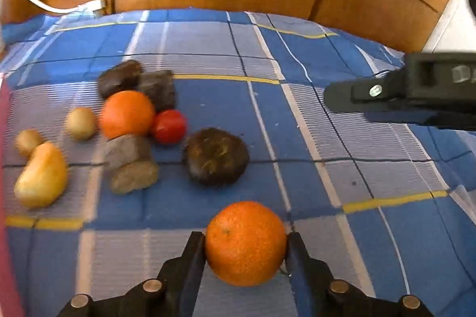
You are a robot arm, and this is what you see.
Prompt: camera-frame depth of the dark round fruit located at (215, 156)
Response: 15.6 cm

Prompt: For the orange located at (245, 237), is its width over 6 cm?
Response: no

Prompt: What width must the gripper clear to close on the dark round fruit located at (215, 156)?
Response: 4.1 cm

